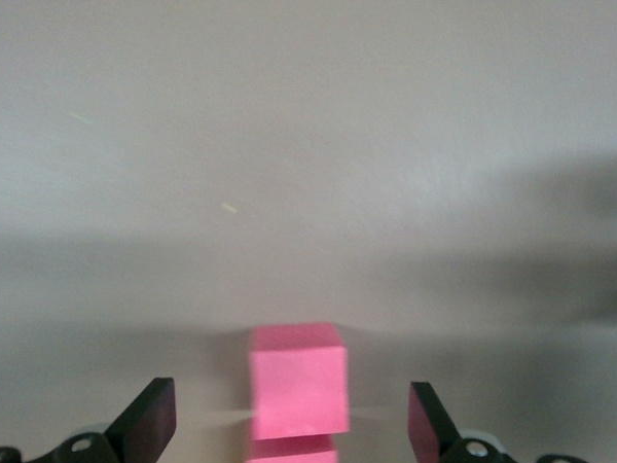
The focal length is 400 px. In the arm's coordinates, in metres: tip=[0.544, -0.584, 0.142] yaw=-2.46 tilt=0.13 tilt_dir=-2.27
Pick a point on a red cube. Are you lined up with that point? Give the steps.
Red cube: at (297, 379)
Going straight down, the gripper lands at: (283, 339)
Gap right in the image ≈ 0.008 m
Gap up in the image ≈ -0.022 m
Image right, in the arm's axes = (cos(yaw), sin(yaw)) = (cos(-2.46), sin(-2.46)) = (-0.777, -0.630)
Image up, in the arm's axes = (-sin(yaw), cos(yaw)) = (0.630, -0.777)
Move = gap right × image right + gap up × image up = 0.008 × (-0.777, -0.630) + (-0.022) × (0.630, -0.777) = (-0.020, 0.012) m
Goal = tip + move = (0.544, -0.584) + (-0.020, 0.012) = (0.524, -0.572) m
Length of the move = √((-0.020)² + 0.012²) = 0.023 m
Lined up (within 0.02 m)? 0.023 ≥ 0.02, so no
